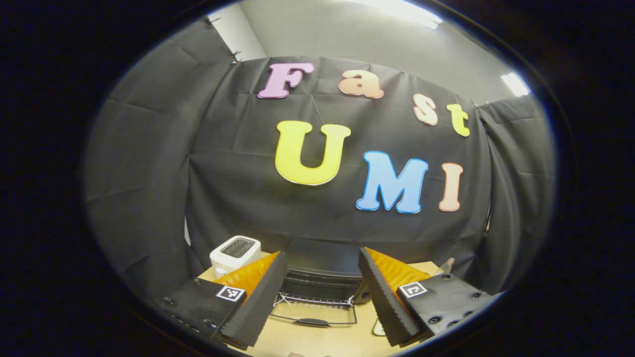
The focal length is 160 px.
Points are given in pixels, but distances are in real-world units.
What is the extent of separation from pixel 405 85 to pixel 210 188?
1.299 metres

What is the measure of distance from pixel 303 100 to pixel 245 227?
79.9 centimetres

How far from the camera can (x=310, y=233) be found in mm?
724

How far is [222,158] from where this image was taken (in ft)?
2.325

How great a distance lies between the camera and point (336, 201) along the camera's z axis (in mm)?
716

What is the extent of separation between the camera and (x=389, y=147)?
2.303 feet

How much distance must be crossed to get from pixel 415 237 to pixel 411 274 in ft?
2.712

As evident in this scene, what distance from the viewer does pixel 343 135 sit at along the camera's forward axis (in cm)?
70.0

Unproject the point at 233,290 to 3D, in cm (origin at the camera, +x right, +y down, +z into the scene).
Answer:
(-4.9, 7.1, 6.2)

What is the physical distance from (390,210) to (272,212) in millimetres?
572

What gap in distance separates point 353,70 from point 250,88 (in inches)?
23.77

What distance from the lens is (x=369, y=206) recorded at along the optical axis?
71.2cm

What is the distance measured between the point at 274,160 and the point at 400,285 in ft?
2.354

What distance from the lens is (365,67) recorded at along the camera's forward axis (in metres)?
0.677

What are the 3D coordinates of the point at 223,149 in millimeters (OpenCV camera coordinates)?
(-492, -195, 706)

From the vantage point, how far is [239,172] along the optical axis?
716mm

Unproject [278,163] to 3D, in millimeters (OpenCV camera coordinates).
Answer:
(-184, -97, 709)

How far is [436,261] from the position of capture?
0.706 meters
